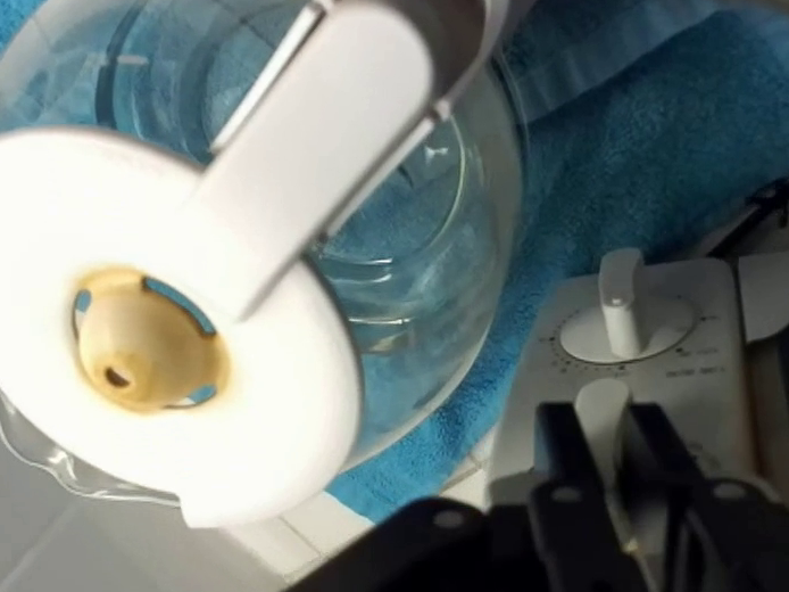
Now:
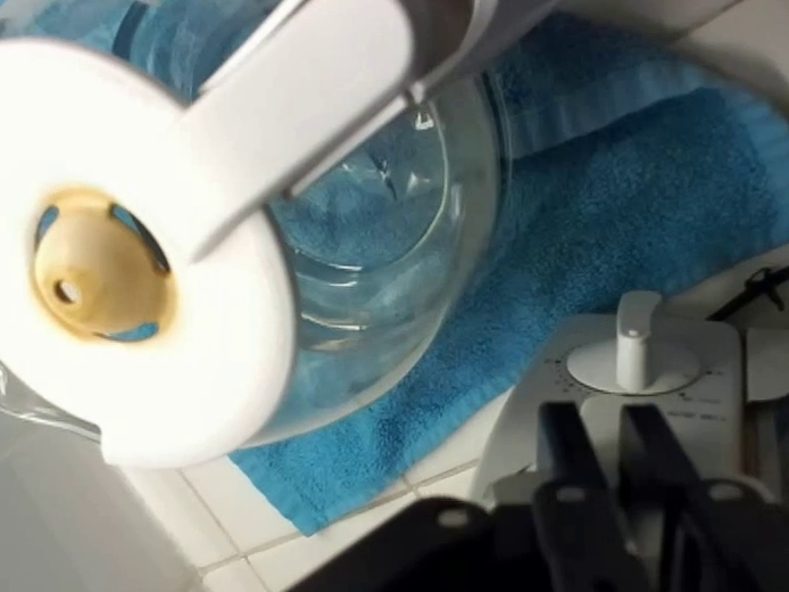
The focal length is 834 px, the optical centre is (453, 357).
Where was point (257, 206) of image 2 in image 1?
[296, 258]
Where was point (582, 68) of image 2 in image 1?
[584, 16]
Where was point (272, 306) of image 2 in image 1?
[329, 355]
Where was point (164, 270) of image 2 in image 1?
[210, 332]
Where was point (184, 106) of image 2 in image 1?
[200, 171]
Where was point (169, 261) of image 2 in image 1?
[214, 323]
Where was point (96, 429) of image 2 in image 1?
[174, 497]
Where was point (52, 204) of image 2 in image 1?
[83, 288]
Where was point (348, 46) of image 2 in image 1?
[362, 78]
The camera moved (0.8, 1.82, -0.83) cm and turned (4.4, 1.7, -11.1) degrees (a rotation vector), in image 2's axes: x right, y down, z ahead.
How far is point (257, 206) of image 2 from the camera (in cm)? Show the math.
Same point in image 1: (296, 258)
Lens distortion: small
With the camera's turn undone = (296, 258) rotated by (-4.4, -1.7, 11.1) degrees = (287, 291)
Disparity in y = 291 - 206 = 85 px
Pixels from centre = 291 - 357 = -66 px
Depth = (focal length * move down - pixels from centre * move ahead) / disparity = (834 * 1.82 - (-66) * (-0.83)) / 85 = (1517.88 - 54.78) / 85 = 1463.1 / 85 = 17.2 cm
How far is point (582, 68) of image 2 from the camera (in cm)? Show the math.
Same point in image 1: (584, 16)
Lens distortion: small
With the camera's turn undone = (584, 16) rotated by (-4.4, -1.7, 11.1) degrees = (611, 118)
Disparity in y = 118 - 68 = 50 px
Pixels from centre = 118 - 357 = -239 px
Depth = (focal length * move down - pixels from centre * move ahead) / disparity = (834 * 1.82 - (-239) * (-0.83)) / 50 = (1517.88 - 198.37) / 50 = 1319.51 / 50 = 26.4 cm
